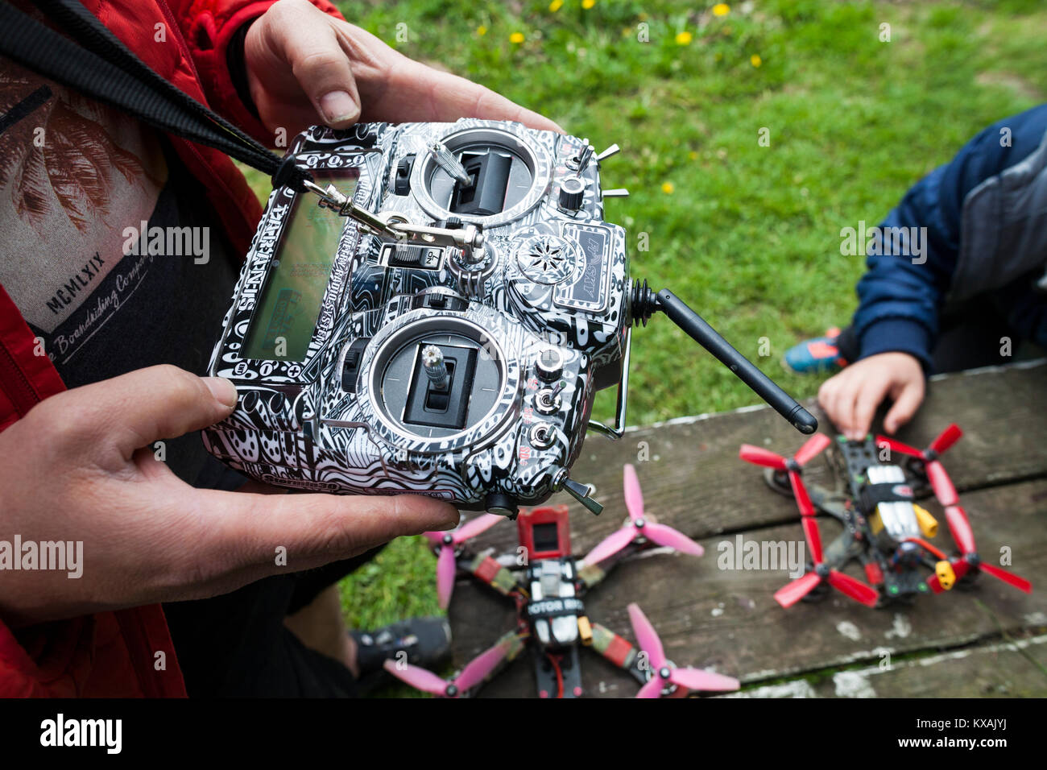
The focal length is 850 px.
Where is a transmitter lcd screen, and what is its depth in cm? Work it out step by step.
Pixel: (299, 275)
Edge pixels: (269, 358), (336, 170)
Size in pixels = sqrt((336 - 269)^2 + (358 - 170)^2) = 200 px
Physical size ≈ 7.5 cm
Depth = focal length * physical size / size in pixels = 850 * 7.5 / 200 = 31.9 cm
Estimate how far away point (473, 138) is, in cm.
34.2
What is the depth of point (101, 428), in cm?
26.1
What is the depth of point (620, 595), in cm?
43.2
